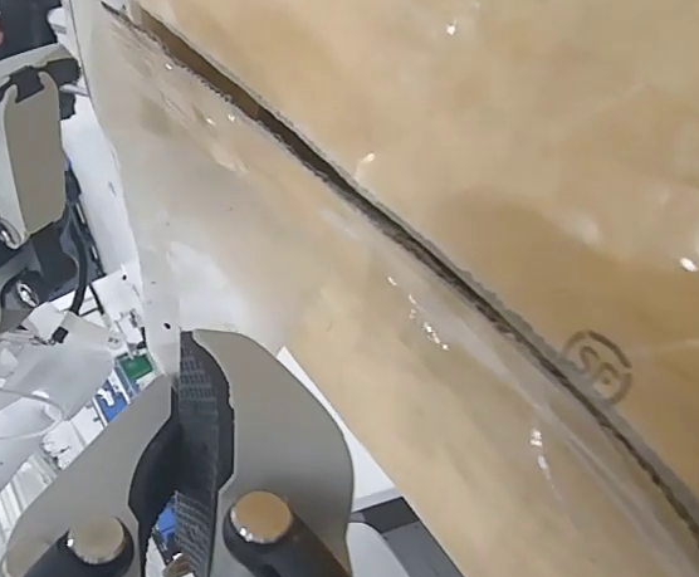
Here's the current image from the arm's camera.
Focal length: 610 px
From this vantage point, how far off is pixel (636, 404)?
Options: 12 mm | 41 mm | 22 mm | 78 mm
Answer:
78 mm
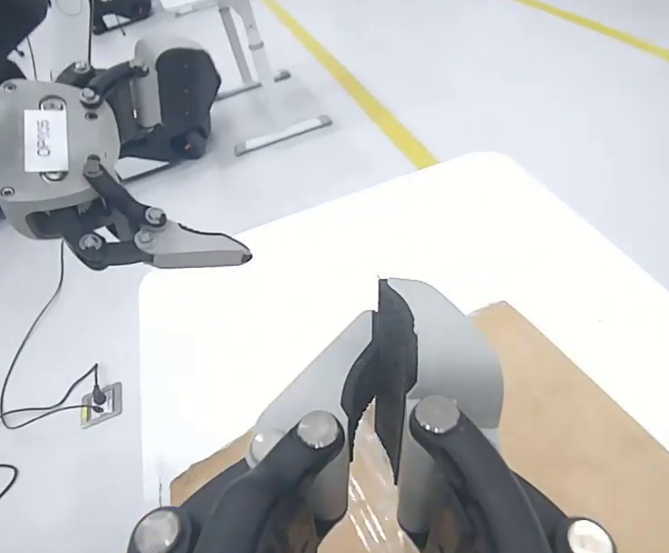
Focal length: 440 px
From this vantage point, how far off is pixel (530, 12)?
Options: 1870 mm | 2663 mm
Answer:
2663 mm
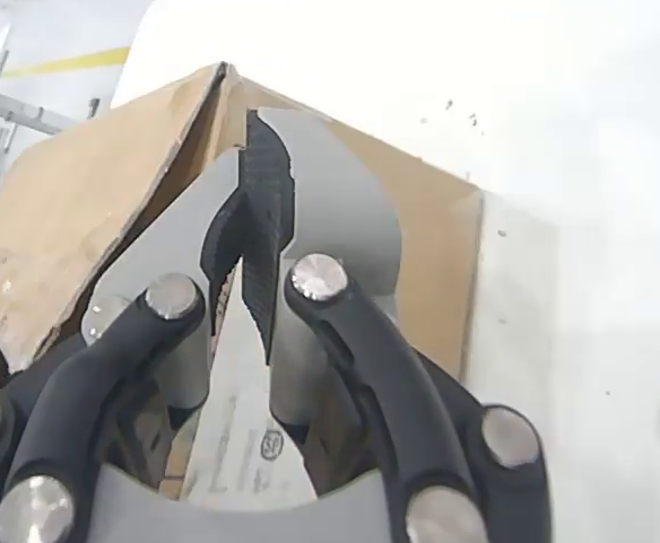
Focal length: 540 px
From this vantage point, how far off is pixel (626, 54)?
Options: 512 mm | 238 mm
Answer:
238 mm
